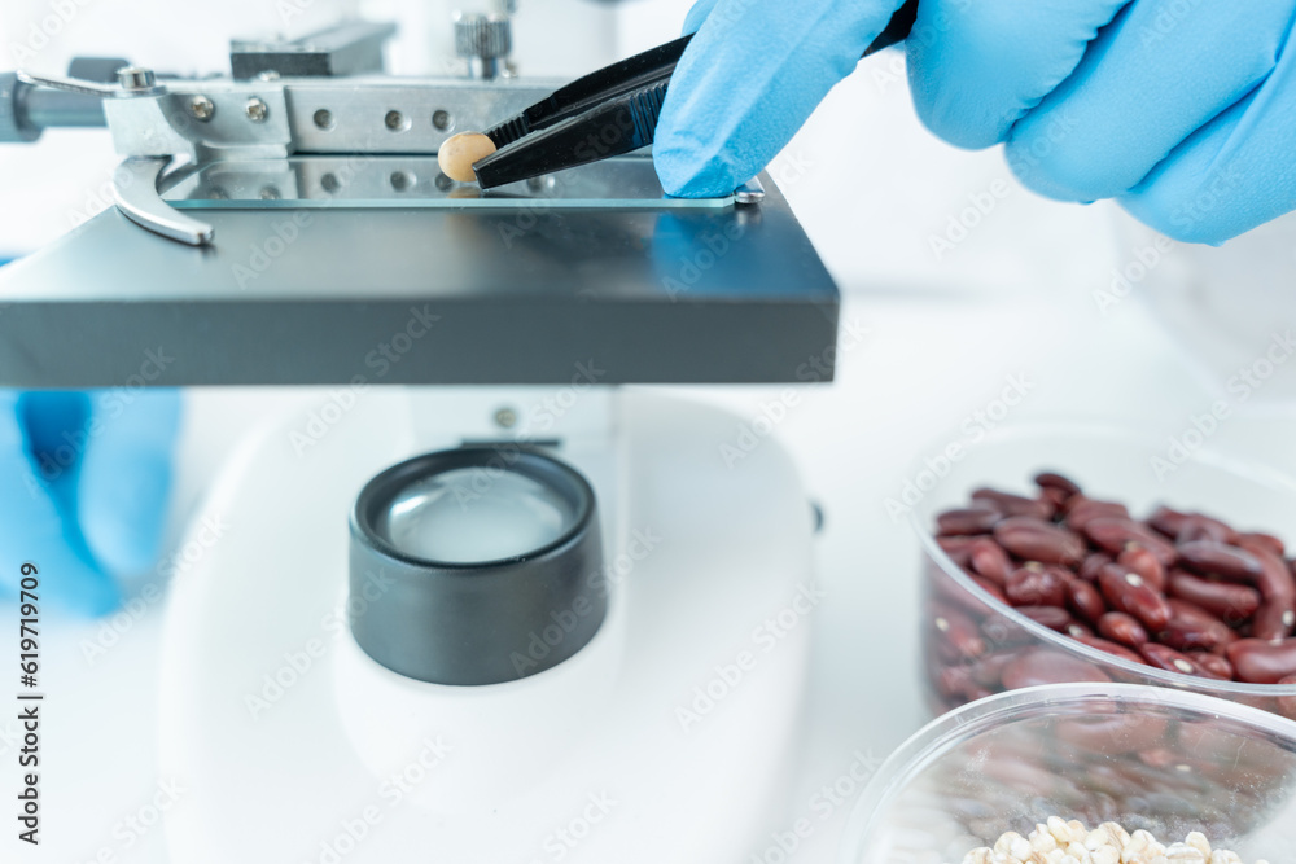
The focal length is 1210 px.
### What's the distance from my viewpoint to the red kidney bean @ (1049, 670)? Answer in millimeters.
Looks like 183 mm.

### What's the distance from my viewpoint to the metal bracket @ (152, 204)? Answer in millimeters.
Looks like 167 mm.

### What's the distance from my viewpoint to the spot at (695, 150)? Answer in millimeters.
Looks like 177 mm.

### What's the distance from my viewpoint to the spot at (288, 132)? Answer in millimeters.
Looks like 197 mm.

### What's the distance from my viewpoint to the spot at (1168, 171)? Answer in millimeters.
Looks like 190 mm.

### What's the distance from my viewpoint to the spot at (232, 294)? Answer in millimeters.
Looks like 144 mm.

